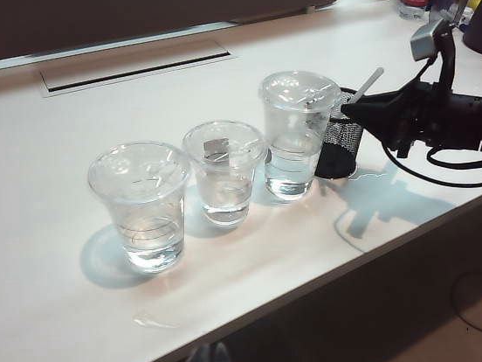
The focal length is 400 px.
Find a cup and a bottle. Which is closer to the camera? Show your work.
Cup: at (139, 177), depth ≈ 37.5 cm
Bottle: at (409, 13), depth ≈ 105.2 cm
Compare the depths: 37.5 < 105.2
Closer: cup
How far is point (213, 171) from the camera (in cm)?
42.8
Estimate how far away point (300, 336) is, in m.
1.218
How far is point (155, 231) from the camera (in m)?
0.391
